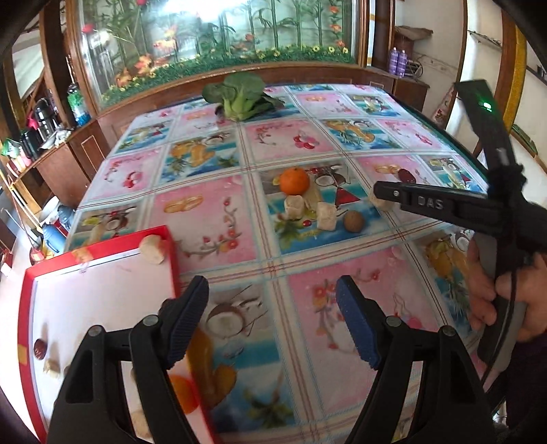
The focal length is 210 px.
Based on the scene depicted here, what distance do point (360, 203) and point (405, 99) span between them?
1533 millimetres

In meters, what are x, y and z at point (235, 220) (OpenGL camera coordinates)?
(-0.038, 0.005, -0.221)

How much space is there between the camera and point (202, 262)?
19.1 centimetres

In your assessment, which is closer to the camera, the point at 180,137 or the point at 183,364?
the point at 183,364

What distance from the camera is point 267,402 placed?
113 mm

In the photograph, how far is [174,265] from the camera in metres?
0.172

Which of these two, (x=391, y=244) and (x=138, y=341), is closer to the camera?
(x=138, y=341)

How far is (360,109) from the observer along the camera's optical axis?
42.0 cm

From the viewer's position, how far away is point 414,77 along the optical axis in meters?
1.011

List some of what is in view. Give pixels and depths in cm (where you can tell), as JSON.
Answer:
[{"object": "leafy green vegetable", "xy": [239, 95], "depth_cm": 34.2}, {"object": "pale chunk", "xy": [152, 249], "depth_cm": 17.6}, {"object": "brown round fruit", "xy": [353, 221], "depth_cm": 19.3}, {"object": "red tray", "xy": [171, 252], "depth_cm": 17.2}, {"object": "date", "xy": [39, 348]}]

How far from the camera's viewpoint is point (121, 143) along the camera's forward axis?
1.204 ft

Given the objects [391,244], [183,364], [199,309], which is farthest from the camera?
[391,244]

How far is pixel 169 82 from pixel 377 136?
1165 millimetres

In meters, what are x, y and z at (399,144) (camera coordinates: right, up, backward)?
(0.238, 0.150, -0.318)

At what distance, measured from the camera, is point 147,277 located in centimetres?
17.5

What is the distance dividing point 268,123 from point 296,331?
35.0 centimetres

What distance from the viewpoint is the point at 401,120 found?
398 millimetres

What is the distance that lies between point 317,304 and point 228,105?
0.369 meters
